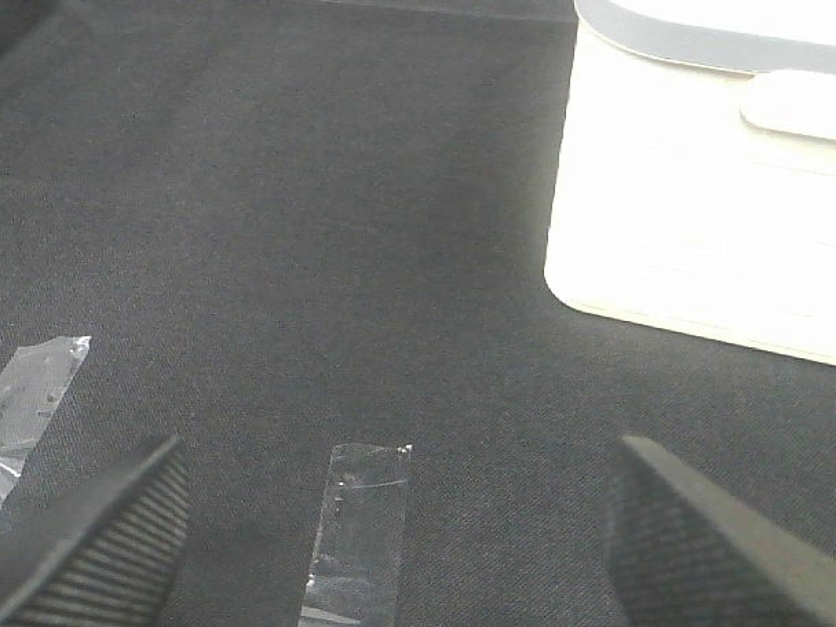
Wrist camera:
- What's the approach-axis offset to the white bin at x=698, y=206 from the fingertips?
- Approximately 253 millimetres
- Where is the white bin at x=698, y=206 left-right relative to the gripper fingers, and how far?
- Right: 164 millimetres
